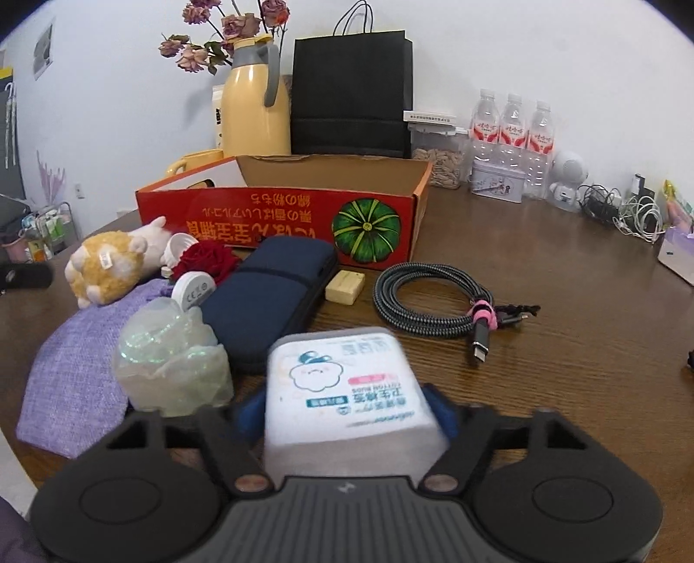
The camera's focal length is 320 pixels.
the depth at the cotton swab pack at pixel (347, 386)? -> 10.8 cm.
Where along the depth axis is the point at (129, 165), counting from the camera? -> 96.7 cm.
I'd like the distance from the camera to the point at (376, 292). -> 23.3 cm.
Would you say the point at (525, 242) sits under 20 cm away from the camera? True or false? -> False.
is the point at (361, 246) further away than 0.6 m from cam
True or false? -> False.
